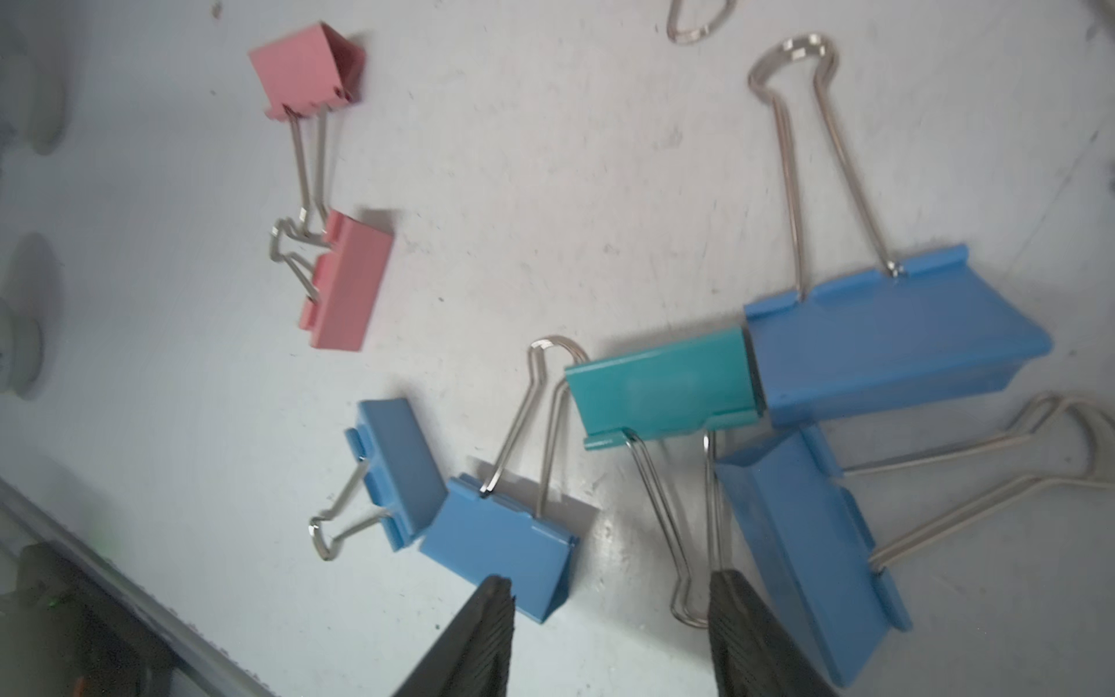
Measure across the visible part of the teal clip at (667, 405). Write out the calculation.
Physical span ~ 2.3 cm
Edges: (653, 349), (675, 436)
Apparent span = sqrt((675 - 653)**2 + (436 - 349)**2) = 90 px
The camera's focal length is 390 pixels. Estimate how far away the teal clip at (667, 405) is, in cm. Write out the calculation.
Depth = focal length * physical span / apparent span = 390 * 2.3 / 90 = 10.0 cm
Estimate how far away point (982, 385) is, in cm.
8.0
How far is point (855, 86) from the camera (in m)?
0.098
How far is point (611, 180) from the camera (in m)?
0.122
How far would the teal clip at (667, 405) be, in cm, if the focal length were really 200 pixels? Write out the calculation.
Depth = focal length * physical span / apparent span = 200 * 2.3 / 90 = 5.1 cm
